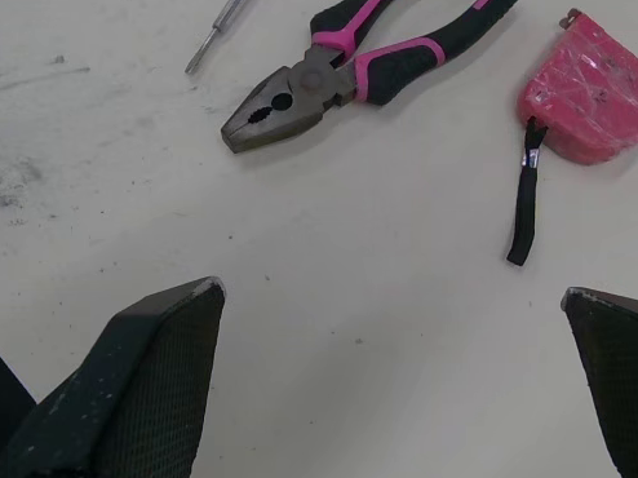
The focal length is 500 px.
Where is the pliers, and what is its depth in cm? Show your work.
Location: (288, 103)
Edge pixels: (332, 7), (395, 95)
Size in the image = √((395 − 332)² + (95 − 7)²) = 108 px
Physical size ≈ 4.7 cm
Distance = focal length × physical size ÷ size in the image = 500 × 4.7 ÷ 108 = 21.8 cm
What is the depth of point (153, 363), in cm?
6.8
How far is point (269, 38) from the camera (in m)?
0.22
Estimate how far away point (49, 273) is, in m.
0.19
